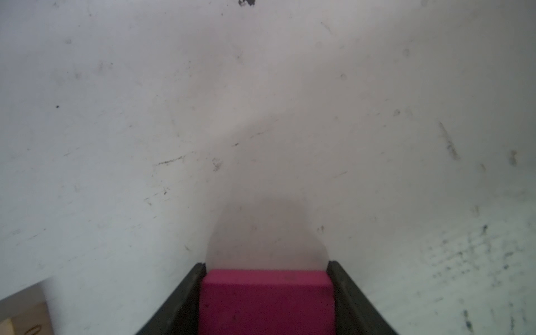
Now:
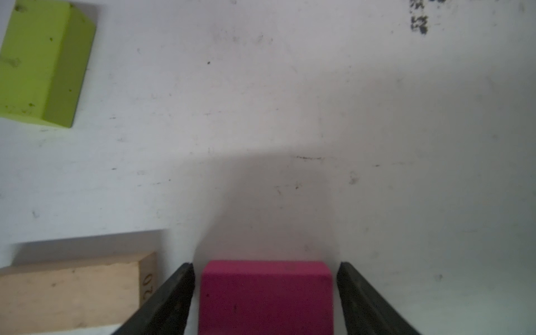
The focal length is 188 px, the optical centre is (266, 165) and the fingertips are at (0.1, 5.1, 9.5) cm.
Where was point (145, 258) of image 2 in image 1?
[26, 311]
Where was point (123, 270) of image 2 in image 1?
out of view
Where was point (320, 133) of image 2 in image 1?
[176, 133]
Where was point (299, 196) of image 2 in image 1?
[169, 200]
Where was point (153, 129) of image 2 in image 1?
[16, 186]
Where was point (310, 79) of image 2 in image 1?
[155, 86]
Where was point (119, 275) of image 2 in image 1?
out of view
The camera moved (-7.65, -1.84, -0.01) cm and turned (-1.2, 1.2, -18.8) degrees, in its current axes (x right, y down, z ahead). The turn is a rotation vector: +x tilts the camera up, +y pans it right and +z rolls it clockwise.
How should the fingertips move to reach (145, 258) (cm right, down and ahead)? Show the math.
In image 1: (26, 311)
Lens distortion: small
Corrected for the turn = (26, 311) rotated by (1.2, -1.2, 18.8) degrees = (-16, 222)
Parallax in x = -16 − 145 = -161 px
Pixels from centre = -16 − 266 = -282 px
Depth = (focal length × move right − pixels from centre × move ahead) / parallax = (188 × (-7.65) − (-282) × (-0.01)) / (-161) = (-1438.2 − 2.82) / (-161) = -1441.02 / (-161) = 9.0 cm
Right of the camera ≈ -5.8 cm
Down from the camera ≈ 4.1 cm
From the fingertips = (right, down, depth) − fingertips = (-5.8, 4.1, 9.0) − (0.1, 5.1, 9.5) = (-5.9, -1.0, -0.5) cm
Would the fingertips close on that exact spot? no
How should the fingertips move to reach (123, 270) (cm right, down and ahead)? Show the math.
In image 1: out of view, so can't triangulate
Estimated depth ≈ 8.6 cm
Right of the camera ≈ -6.5 cm
Down from the camera ≈ 4.5 cm
From the fingertips = (right, down, depth) − fingertips = (-6.5, 4.5, 8.6) − (0.1, 5.1, 9.5) = (-6.6, -0.6, -0.9) cm
Would the fingertips close on that exact spot? no
